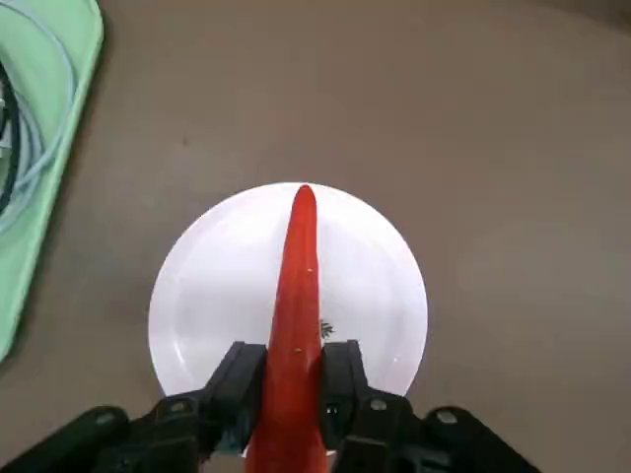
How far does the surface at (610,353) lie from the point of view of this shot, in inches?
~12.2 in
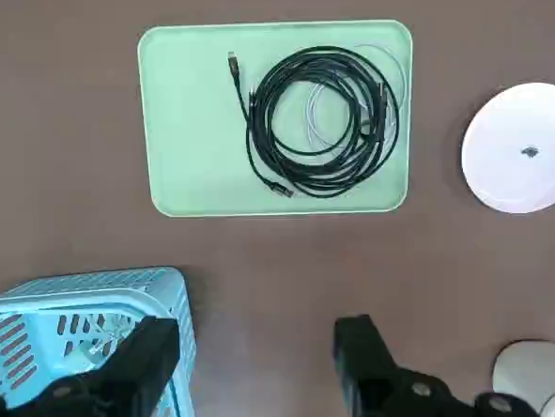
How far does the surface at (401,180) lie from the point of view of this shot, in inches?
~21.1 in
